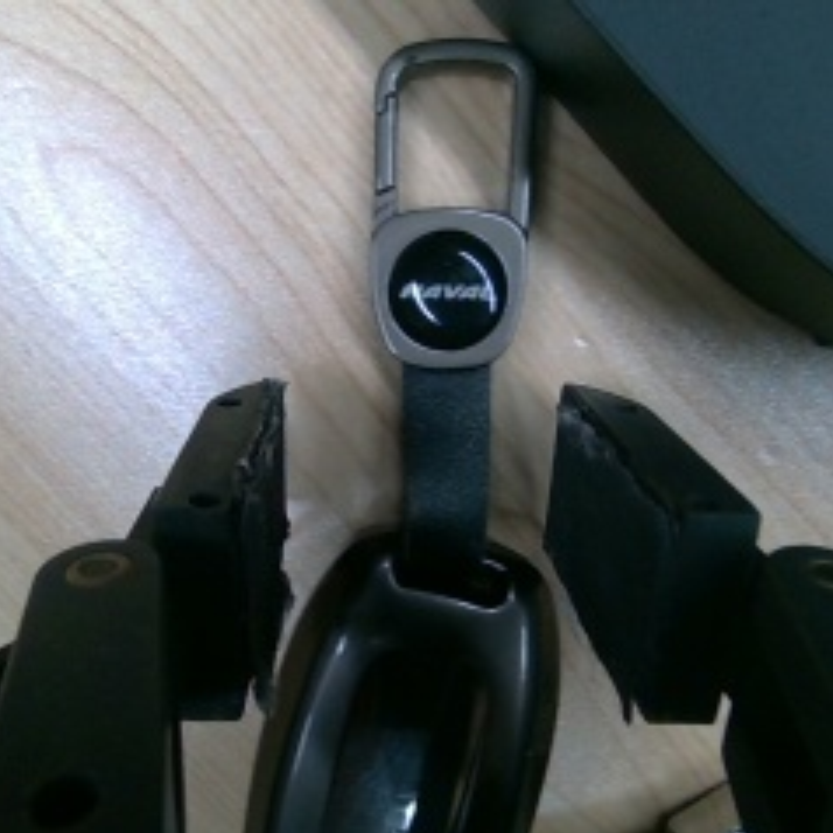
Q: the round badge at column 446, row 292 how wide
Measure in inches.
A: Around 0.5 inches
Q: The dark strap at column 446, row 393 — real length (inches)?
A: Around 1.0 inches
